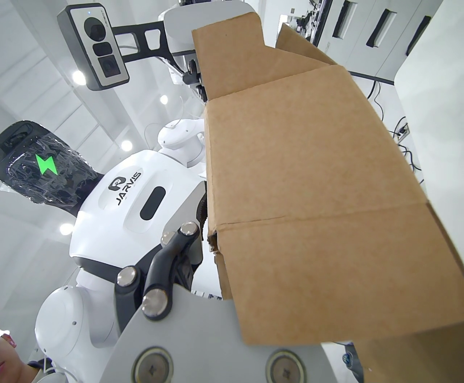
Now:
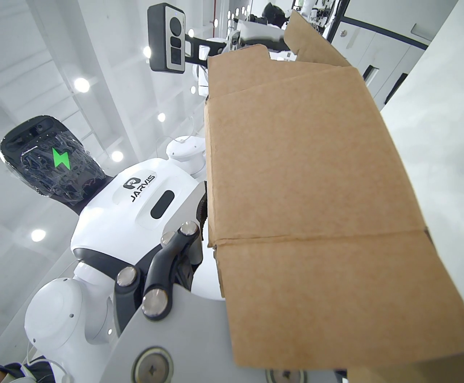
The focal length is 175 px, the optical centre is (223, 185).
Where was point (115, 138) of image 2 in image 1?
[121, 127]
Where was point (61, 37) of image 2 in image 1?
[50, 31]
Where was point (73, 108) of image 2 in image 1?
[76, 103]
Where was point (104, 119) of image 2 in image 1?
[108, 110]
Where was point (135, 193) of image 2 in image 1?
[121, 194]
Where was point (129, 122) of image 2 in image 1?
[133, 109]
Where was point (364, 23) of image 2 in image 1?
out of view
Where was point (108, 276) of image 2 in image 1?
[108, 281]
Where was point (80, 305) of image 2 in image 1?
[82, 312]
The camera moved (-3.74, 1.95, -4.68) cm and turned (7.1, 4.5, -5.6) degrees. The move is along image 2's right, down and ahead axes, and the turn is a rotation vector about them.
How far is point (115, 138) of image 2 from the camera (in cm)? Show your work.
In image 1: (121, 127)
Lens distortion: small
Without the rotation = (121, 127) rotated by (-7.1, -4.5, 5.6) degrees = (111, 138)
Parallax in x = 111 - 115 = -4 px, too small to triangulate
Estimated depth ≈ 417.6 cm
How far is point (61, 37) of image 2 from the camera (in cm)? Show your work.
In image 1: (50, 31)
Lens distortion: too large to triangulate
Estimated depth ≈ 255.2 cm
